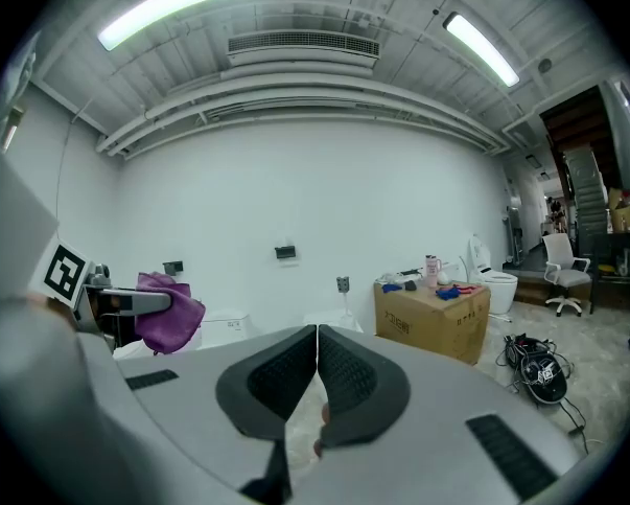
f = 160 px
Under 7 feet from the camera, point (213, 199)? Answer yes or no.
Yes.
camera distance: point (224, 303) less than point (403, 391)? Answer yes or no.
No.
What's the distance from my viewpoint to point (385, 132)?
4.9 feet.
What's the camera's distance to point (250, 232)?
4.4 feet.
